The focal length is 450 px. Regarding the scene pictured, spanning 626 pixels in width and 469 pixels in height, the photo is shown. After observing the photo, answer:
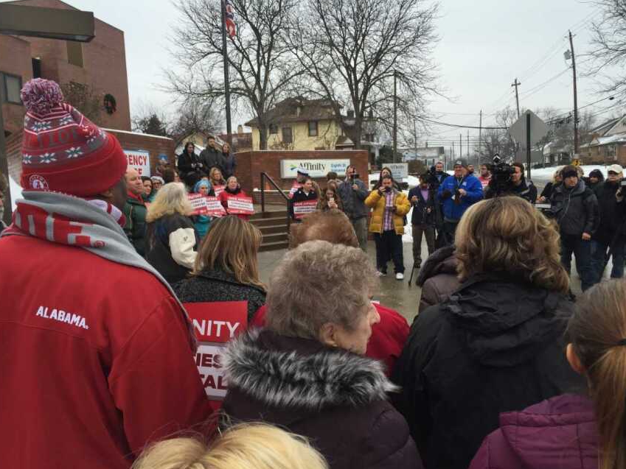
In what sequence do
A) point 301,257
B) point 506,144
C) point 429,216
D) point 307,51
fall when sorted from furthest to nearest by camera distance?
1. point 506,144
2. point 307,51
3. point 429,216
4. point 301,257

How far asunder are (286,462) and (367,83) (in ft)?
103

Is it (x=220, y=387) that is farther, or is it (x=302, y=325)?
(x=220, y=387)

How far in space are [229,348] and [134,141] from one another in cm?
1485

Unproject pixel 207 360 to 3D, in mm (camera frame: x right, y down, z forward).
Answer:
(-529, 633, 2278)

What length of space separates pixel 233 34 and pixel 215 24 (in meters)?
13.8

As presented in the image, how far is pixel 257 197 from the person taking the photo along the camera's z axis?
1834 centimetres

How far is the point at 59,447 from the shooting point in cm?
126

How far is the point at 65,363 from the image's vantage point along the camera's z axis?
1233 millimetres

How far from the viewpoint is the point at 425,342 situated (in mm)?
1788

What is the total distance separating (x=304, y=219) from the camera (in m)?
2.96

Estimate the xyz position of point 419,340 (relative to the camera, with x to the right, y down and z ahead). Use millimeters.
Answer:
(426, 426, 1817)

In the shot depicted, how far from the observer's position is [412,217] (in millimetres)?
9208

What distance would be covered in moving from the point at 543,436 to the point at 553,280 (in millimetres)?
852

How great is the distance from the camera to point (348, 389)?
3.92 feet

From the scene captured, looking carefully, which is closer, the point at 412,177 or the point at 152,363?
the point at 152,363

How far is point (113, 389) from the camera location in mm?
1244

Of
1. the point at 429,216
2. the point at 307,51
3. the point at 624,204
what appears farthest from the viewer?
the point at 307,51

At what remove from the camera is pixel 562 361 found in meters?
1.64

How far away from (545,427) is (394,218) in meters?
7.23

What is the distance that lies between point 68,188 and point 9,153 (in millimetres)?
14428

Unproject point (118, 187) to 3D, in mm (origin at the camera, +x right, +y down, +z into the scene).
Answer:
(-639, -155, 1488)

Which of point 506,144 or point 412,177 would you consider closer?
point 412,177
